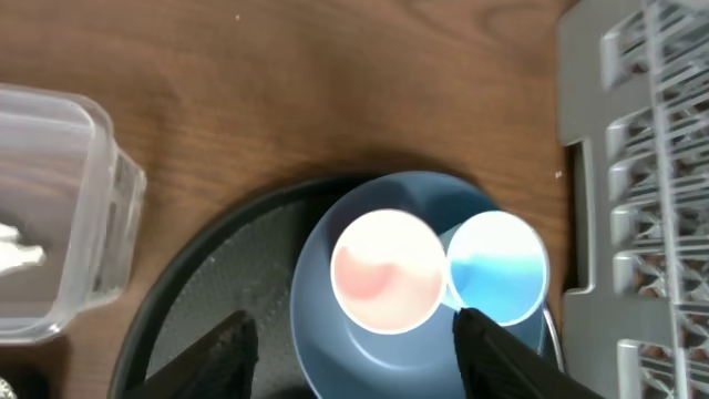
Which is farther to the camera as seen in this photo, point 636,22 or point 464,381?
point 636,22

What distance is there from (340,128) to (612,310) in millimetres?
281

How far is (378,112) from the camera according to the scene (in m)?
0.348

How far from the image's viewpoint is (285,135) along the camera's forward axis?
0.325 metres

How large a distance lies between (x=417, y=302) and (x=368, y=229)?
57mm

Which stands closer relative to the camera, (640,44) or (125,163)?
(125,163)

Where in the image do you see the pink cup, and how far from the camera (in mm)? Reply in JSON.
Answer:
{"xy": [387, 272], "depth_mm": 250}

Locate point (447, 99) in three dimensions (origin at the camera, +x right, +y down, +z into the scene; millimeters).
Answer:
(92, -103, 367)

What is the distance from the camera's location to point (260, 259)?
0.973 feet

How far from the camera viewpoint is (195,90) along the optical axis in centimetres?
31.5

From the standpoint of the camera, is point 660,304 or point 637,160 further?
point 637,160

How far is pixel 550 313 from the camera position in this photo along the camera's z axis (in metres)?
0.325

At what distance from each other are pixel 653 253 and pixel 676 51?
17.0 cm

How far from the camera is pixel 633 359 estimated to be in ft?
0.925

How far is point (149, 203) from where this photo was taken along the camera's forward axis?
29.0 centimetres

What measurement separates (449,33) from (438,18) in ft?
0.068

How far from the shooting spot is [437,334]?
31.2cm

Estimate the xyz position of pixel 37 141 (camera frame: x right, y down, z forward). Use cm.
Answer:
(-23.5, -4.3, 26.1)
